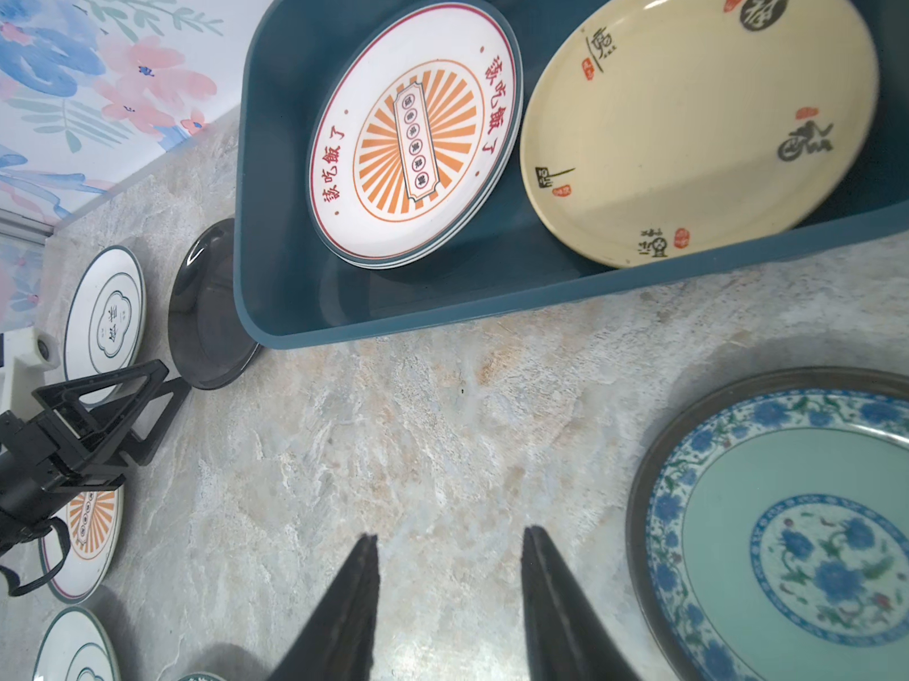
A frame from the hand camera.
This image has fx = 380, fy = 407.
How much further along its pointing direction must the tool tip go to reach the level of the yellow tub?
not in the image
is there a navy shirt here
no
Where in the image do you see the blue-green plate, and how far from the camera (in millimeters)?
(834, 542), 163 millimetres
